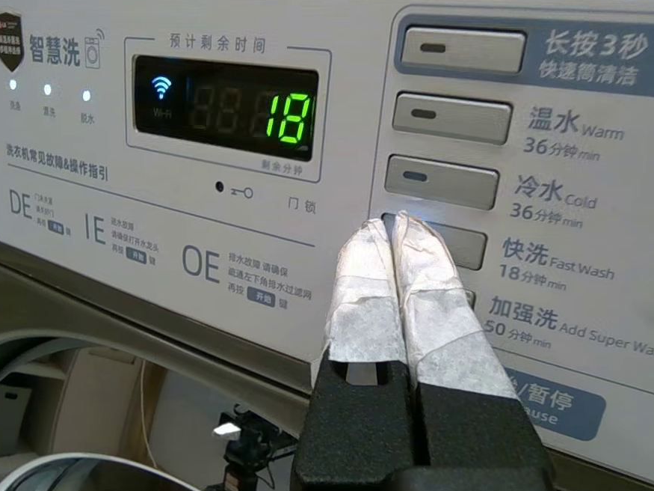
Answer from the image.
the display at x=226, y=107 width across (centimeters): 2.9
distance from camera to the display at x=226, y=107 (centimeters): 16.6
